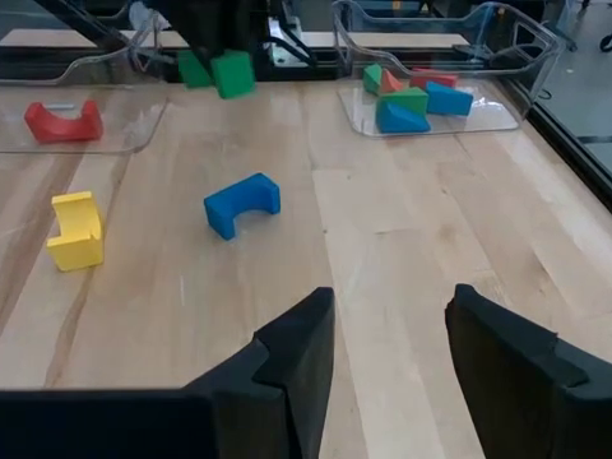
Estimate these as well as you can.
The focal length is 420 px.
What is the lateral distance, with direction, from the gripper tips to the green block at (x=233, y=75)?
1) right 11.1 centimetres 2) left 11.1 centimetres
2) left 11.1 centimetres
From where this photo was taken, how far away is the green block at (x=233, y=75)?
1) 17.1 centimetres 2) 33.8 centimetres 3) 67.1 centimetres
2) 33.8 centimetres
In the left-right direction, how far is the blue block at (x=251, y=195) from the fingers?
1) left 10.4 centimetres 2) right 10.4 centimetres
1) left 10.4 centimetres
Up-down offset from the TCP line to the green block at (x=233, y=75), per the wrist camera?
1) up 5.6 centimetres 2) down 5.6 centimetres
1) up 5.6 centimetres
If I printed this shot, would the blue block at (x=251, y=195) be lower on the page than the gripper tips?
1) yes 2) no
2) no
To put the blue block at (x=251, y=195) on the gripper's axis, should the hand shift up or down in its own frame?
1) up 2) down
2) down
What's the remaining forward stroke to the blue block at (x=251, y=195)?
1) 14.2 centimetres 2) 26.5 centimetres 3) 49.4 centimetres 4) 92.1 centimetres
2) 26.5 centimetres
